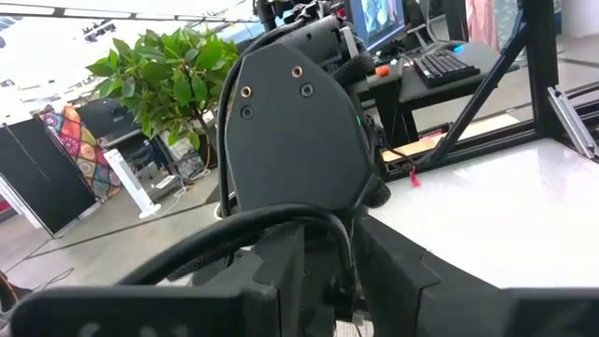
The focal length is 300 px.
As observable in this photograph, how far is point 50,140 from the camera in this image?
4.36m

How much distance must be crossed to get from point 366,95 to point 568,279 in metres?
0.73

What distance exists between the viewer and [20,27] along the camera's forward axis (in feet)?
12.52

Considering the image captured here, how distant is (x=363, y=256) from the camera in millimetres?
92

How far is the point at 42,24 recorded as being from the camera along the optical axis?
12.752 feet

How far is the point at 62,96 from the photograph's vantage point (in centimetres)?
422.5

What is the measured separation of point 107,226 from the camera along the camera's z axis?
3.95 m

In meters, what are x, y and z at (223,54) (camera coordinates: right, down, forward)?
(-0.117, -0.172, 0.445)

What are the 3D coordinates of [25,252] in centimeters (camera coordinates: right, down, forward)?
(-380.1, 111.2, 412.5)

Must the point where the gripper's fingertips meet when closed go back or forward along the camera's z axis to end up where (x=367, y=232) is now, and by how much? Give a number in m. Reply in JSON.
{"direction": "back", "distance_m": 0.022}

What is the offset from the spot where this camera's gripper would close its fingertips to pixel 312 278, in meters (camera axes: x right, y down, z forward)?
(-0.006, 0.031, 0.031)

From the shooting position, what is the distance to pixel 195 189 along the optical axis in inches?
152.95

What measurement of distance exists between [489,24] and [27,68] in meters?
5.84

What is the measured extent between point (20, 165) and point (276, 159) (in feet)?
17.73

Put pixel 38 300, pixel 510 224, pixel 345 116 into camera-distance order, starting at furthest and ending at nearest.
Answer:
pixel 510 224 > pixel 345 116 > pixel 38 300

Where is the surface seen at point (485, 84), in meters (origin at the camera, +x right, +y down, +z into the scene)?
(0.350, -0.166, 0.575)

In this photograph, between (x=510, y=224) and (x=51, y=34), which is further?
(x=51, y=34)

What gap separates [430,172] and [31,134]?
5404mm

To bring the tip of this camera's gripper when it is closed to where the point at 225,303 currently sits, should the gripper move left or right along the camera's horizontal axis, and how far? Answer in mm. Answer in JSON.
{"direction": "left", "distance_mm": 19}

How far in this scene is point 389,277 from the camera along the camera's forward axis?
7.3 centimetres

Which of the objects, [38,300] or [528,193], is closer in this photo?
[38,300]

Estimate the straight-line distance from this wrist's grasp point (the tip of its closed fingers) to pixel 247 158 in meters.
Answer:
0.04

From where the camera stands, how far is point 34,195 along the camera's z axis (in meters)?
4.09

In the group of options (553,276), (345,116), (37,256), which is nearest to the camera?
(345,116)

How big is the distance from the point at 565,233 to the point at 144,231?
360.5cm

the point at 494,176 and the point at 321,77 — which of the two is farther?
the point at 494,176

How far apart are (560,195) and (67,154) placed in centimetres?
577.2
